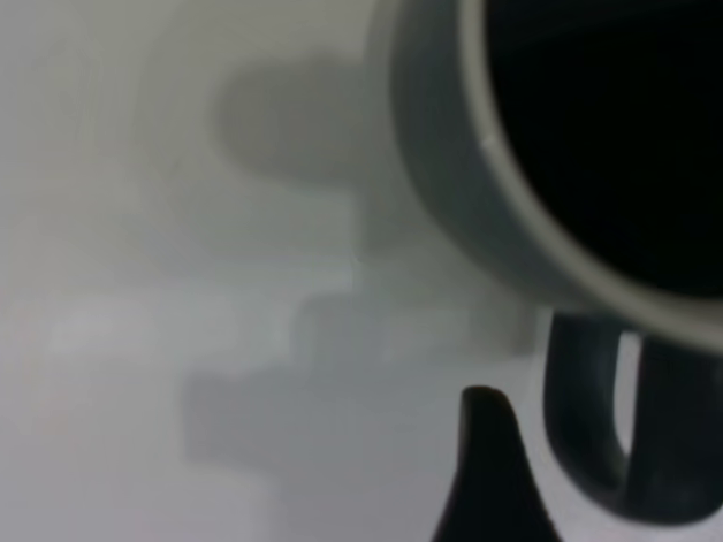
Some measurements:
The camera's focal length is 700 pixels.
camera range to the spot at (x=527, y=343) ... 185 millimeters
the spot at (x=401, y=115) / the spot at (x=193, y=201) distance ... 58 millimeters
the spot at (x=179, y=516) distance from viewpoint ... 196 millimeters
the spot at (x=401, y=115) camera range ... 179 millimeters
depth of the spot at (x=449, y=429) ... 189 millimeters
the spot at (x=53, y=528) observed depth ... 198 millimeters
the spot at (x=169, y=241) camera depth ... 186 millimeters
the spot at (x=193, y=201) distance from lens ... 184 millimeters
